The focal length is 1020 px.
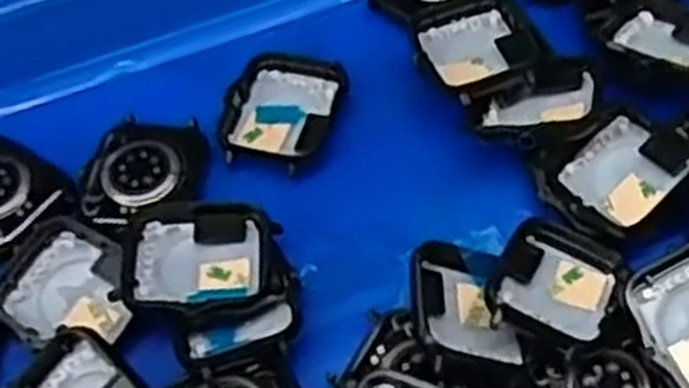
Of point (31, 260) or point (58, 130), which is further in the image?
point (58, 130)

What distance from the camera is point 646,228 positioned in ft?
0.973

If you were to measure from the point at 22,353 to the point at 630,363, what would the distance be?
0.176 metres

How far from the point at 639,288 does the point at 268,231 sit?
11.3 centimetres

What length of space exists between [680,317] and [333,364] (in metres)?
0.100

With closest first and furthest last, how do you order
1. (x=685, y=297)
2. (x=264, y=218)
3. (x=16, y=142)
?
(x=685, y=297) < (x=264, y=218) < (x=16, y=142)

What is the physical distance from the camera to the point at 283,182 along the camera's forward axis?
0.335 meters

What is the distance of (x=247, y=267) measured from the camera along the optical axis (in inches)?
12.31

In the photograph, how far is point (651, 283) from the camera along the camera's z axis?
11.32 inches

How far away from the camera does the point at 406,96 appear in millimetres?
353

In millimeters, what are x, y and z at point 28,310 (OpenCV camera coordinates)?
(-94, 35, 318)

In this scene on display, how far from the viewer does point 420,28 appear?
1.138 ft

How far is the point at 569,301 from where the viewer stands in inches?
11.76

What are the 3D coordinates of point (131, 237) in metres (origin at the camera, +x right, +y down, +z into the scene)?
(-0.063, 0.013, 0.313)

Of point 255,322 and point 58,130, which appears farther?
point 58,130

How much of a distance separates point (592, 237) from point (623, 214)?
12mm

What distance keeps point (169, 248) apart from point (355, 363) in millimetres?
68

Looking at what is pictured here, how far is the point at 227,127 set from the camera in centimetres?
34.7

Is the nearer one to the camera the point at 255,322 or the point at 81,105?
the point at 255,322

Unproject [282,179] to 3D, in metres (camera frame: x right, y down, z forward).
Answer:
(-0.020, -0.005, 0.336)

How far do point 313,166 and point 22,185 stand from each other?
9.4 cm

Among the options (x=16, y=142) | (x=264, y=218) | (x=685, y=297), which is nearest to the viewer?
(x=685, y=297)

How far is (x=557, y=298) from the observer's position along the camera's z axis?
30.0cm
